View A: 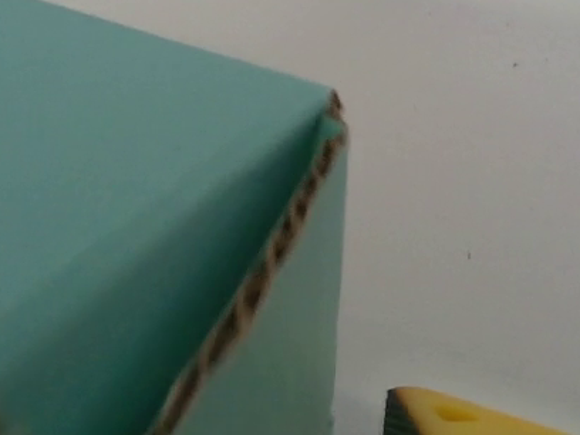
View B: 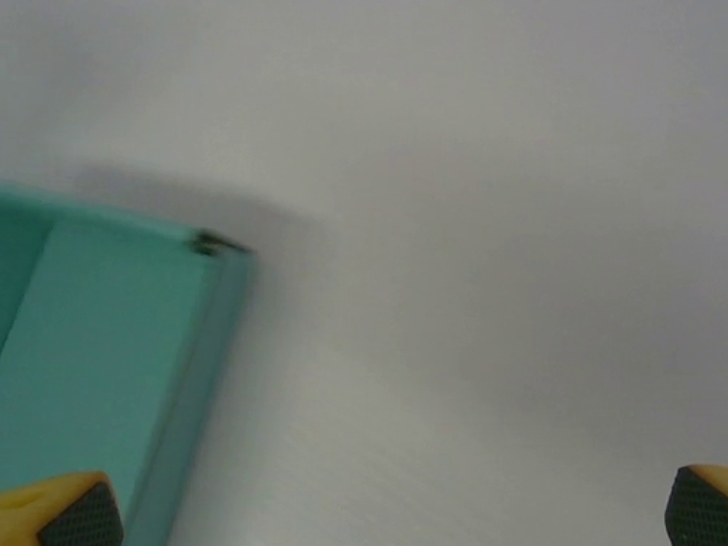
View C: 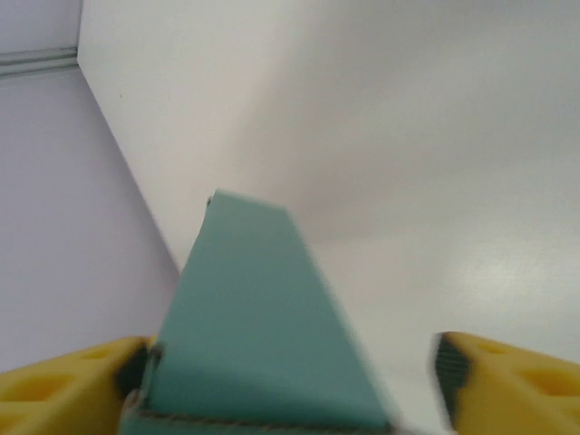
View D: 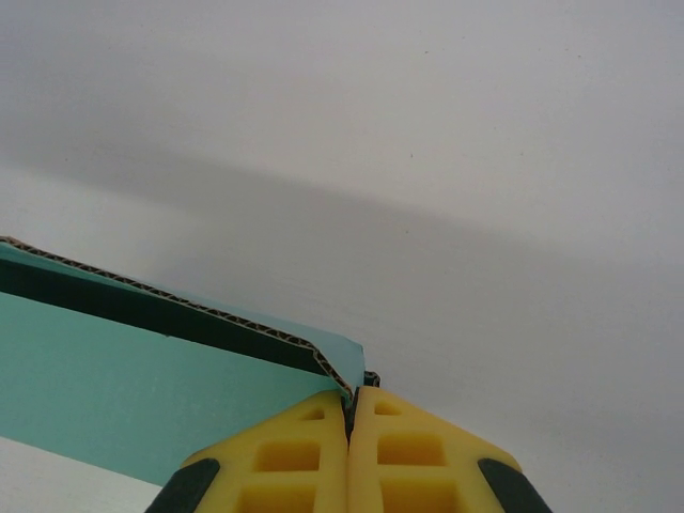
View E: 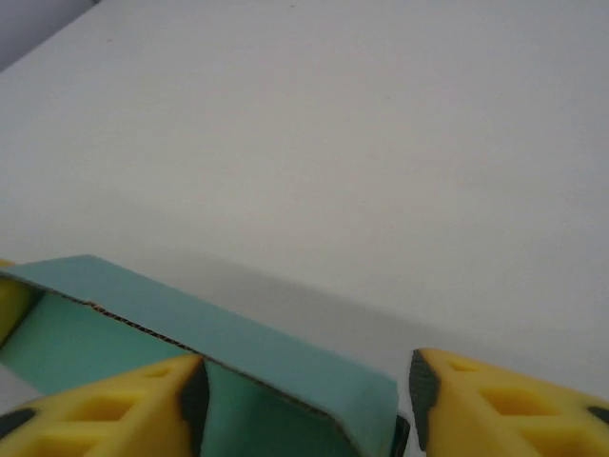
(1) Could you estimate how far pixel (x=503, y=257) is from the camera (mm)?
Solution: 237
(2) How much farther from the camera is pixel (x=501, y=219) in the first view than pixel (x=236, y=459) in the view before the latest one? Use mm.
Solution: 139
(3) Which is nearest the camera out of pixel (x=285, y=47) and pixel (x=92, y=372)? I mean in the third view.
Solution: pixel (x=92, y=372)
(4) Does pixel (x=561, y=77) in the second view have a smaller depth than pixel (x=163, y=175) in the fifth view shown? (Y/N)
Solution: Y
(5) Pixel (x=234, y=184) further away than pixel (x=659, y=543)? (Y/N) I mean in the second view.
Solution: Y
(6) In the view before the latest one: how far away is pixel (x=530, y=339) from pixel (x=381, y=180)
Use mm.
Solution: 122
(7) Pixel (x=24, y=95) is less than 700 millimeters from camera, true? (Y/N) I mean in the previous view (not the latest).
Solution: Y
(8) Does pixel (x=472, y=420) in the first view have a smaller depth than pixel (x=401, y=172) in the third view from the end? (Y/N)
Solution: Y
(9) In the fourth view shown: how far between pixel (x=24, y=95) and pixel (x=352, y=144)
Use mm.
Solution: 245
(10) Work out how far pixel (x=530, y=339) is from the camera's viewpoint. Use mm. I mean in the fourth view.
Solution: 215
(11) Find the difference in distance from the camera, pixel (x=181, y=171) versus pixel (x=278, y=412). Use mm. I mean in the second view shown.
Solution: 37
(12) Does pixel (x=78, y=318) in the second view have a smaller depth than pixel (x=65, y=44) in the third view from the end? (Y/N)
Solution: Y
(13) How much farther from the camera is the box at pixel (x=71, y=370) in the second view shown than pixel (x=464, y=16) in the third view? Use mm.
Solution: 47
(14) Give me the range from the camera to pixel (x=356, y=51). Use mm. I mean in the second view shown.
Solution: 247
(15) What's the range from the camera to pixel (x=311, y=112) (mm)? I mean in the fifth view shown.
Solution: 369
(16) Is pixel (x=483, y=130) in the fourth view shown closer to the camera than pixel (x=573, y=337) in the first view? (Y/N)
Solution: N
